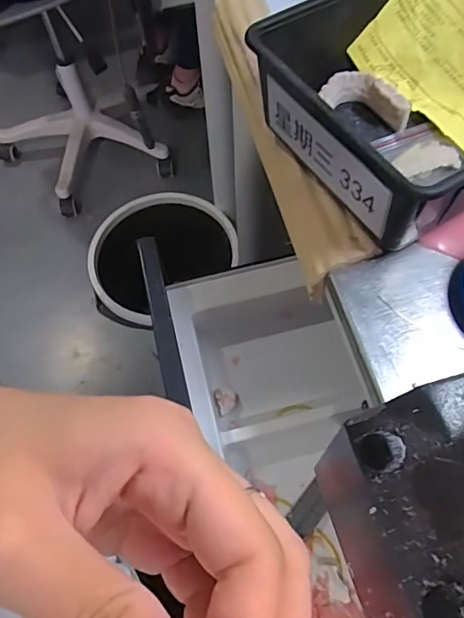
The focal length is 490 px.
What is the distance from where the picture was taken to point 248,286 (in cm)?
44.4

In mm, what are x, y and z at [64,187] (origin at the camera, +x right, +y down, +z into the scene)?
(-441, -321, 1281)

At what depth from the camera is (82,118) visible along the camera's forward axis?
1.353m

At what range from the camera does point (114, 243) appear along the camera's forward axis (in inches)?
37.83

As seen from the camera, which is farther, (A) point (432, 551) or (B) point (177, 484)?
(A) point (432, 551)

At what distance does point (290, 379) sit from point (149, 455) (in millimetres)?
322

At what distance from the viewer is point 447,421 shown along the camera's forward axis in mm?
164

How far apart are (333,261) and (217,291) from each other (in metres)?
0.175

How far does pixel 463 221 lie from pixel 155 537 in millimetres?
249

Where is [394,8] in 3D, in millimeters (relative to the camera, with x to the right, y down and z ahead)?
(108, -200, 323)

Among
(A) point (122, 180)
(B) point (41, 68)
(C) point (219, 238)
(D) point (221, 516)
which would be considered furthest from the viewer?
(B) point (41, 68)

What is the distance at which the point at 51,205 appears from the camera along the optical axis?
1310 mm

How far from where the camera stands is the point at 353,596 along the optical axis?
0.358m

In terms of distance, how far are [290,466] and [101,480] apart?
0.302m

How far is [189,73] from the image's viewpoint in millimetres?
1306

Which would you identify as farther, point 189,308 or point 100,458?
point 189,308

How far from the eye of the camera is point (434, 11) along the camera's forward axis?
1.071ft

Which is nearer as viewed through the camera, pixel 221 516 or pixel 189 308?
pixel 221 516

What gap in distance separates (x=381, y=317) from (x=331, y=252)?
0.048m

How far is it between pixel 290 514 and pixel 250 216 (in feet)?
1.616

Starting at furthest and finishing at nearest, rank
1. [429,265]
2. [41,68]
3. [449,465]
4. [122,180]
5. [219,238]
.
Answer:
[41,68]
[122,180]
[219,238]
[429,265]
[449,465]

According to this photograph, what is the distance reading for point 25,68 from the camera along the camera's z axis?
159.5 cm

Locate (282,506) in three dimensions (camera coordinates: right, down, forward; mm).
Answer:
(40, 158, 388)
